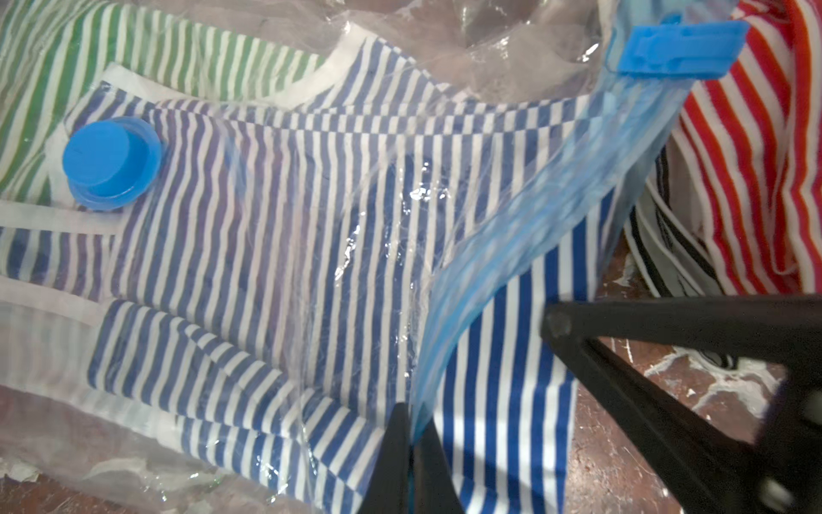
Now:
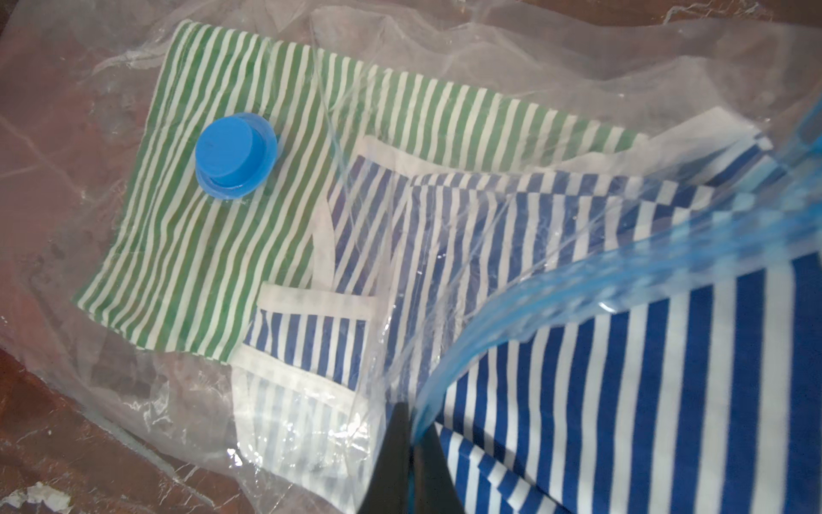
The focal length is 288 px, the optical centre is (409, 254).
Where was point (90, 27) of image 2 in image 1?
out of view
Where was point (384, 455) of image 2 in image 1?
on the gripper
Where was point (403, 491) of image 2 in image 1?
on the gripper
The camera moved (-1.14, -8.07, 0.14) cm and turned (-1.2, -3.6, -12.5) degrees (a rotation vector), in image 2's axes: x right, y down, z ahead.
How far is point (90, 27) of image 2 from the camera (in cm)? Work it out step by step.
Same point in image 1: out of view, so can't triangulate
Estimated depth ≈ 20.7 cm
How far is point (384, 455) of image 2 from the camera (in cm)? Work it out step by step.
Same point in image 1: it moves with the camera, so can't triangulate
Estimated depth ≈ 7.1 cm
